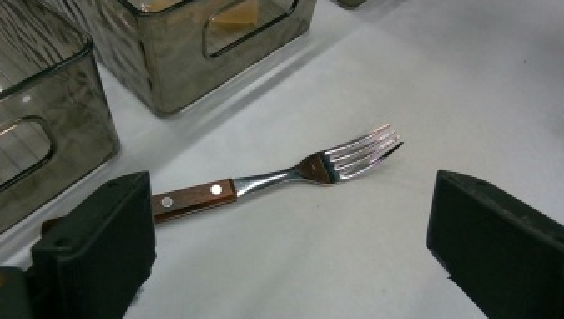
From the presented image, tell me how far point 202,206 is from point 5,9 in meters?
0.15

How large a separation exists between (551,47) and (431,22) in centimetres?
11.1

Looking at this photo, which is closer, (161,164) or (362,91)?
(161,164)

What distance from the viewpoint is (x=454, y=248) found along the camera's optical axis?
0.293 ft

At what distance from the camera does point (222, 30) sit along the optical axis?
0.28 meters

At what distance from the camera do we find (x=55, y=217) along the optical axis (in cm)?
18.0

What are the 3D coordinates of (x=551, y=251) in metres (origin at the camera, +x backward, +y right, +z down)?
(-0.066, 0.048, 0.016)

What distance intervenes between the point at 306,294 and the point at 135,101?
158mm

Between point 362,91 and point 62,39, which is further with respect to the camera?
point 362,91

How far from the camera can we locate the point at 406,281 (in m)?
0.19

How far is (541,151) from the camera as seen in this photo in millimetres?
262

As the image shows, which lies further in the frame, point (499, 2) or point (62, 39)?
point (499, 2)

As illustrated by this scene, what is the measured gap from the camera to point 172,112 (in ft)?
0.74

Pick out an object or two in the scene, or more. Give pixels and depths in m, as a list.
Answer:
- wood-handled fork (277, 179): 0.212 m

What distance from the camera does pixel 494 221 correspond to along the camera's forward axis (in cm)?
7.8

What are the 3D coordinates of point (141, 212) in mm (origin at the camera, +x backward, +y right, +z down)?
(-86, -34, 13)

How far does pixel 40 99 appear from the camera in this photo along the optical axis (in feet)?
0.46

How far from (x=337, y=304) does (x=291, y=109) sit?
5.02 inches
